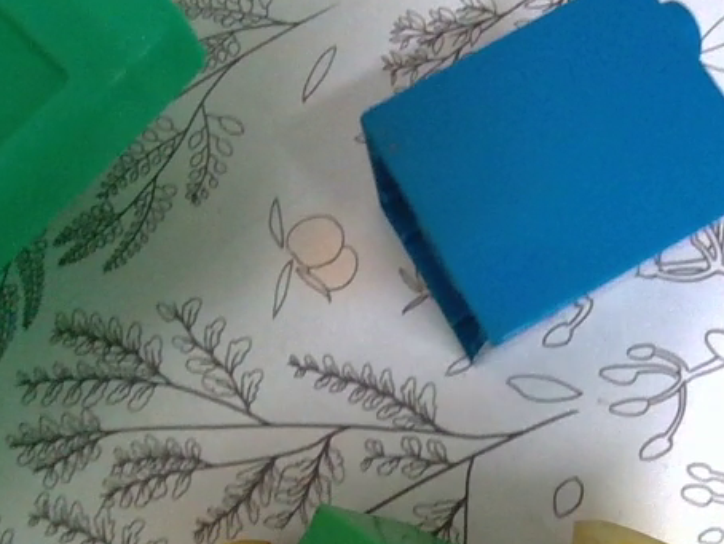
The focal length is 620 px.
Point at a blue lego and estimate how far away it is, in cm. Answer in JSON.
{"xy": [552, 160], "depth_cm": 7.1}
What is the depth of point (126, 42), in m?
0.073
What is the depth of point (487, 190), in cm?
7.1
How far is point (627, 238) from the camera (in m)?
0.070
